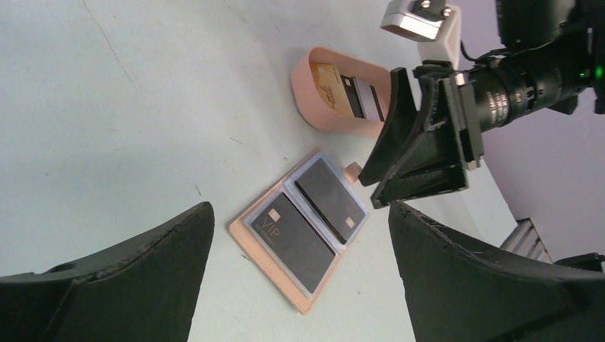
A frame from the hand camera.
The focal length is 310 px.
[request] real length of the black VIP credit card seen at (282, 227)?
[reply] It's 0.085 meters long.
[request] Give the depth of the black VIP credit card seen at (282, 227) relative to the camera.
[reply] The depth is 0.286 meters.
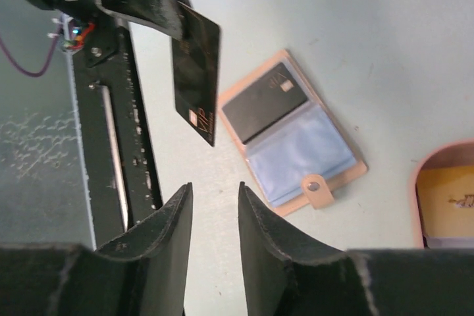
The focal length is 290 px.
[request] real length of the black credit card seen at (274, 95)?
[reply] It's 0.085 meters long.
[request] Give the depth of the tan card holder seen at (316, 187) relative to the camera.
[reply] The depth is 0.263 meters.
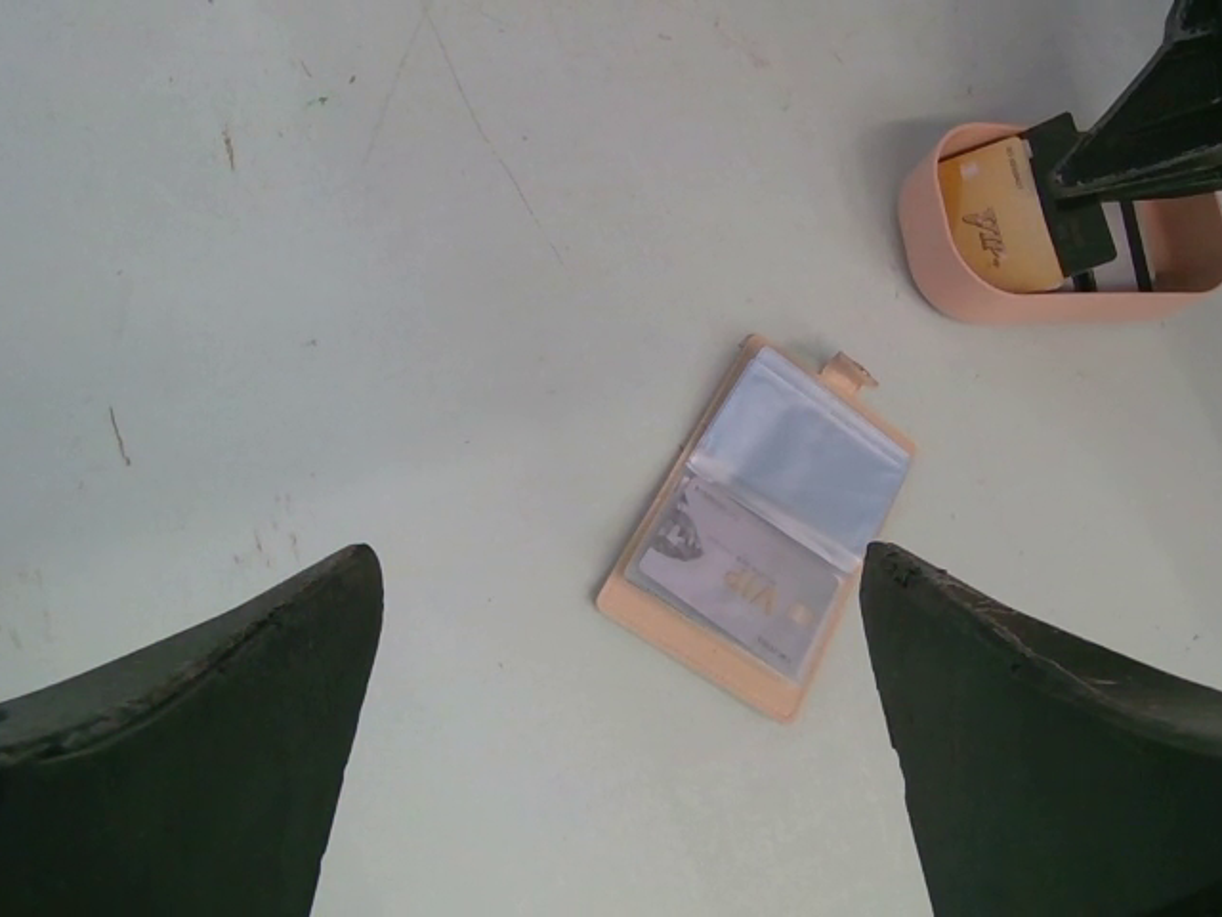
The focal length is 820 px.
[request] real length of the yellowish card?
[reply] It's 0.081 meters long.
[request] Give the depth of the yellowish card relative to the camera.
[reply] The depth is 0.439 meters.
